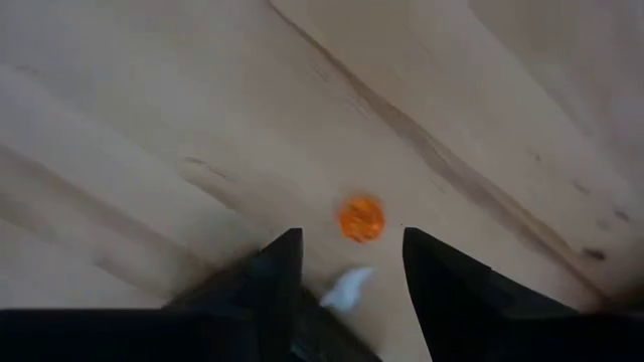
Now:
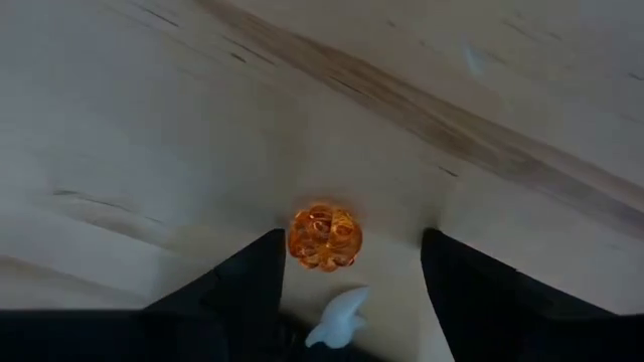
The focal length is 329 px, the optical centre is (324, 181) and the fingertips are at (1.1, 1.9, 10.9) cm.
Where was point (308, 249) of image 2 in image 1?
[347, 225]
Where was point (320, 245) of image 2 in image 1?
[356, 223]
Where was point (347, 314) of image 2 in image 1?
[353, 286]
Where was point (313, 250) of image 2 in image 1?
[353, 225]
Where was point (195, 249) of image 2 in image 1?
[261, 218]
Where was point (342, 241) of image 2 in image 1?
[370, 222]
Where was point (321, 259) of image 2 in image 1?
[357, 232]
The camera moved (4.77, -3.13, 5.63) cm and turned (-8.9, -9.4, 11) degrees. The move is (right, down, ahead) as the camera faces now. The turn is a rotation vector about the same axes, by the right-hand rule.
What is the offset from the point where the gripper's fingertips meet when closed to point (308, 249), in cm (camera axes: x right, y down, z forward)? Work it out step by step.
Match in image 1: (347, 225)
Lens distortion: small
Without the rotation = (347, 225) rotated by (8.9, 9.4, -11) degrees = (405, 164)
Shift in x = 405 - 308 = 97 px
Pixels from centre = 405 - 324 = 81 px
Depth = (focal length × move right - pixels from centre × move ahead) / shift = (329 × 4.77 - 81 × 5.63) / 97 = (1569.33 - 456.03) / 97 = 1113.3 / 97 = 11.5 cm
Right of the camera = (x - centre x) × depth / focal length = (308 - 324) × 11.5 / 329 = -0.6 cm
Down from the camera = (y - centre y) × depth / focal length = (249 - 181) × 11.5 / 329 = 2.4 cm
Offset = (right, down, depth) - fingertips = (-0.6, 2.4, 11.5) - (1.1, 1.9, 10.9) = (-1.7, 0.5, 0.6) cm
Is that point where the fingertips would close? yes
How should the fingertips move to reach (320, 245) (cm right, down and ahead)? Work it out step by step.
Match in image 1: (356, 223)
Lens distortion: small
Without the rotation = (356, 223) rotated by (8.9, 9.4, -11) degrees = (414, 160)
Shift in x = 414 - 320 = 94 px
Pixels from centre = 414 - 324 = 90 px
Depth = (focal length × move right - pixels from centre × move ahead) / shift = (329 × 4.77 - 90 × 5.63) / 94 = (1569.33 - 506.7) / 94 = 1062.63 / 94 = 11.3 cm
Right of the camera = (x - centre x) × depth / focal length = (320 - 324) × 11.3 / 329 = -0.1 cm
Down from the camera = (y - centre y) × depth / focal length = (245 - 181) × 11.3 / 329 = 2.2 cm
Offset = (right, down, depth) - fingertips = (-0.1, 2.2, 11.3) - (1.1, 1.9, 10.9) = (-1.2, 0.3, 0.4) cm
Is that point where the fingertips would close? yes
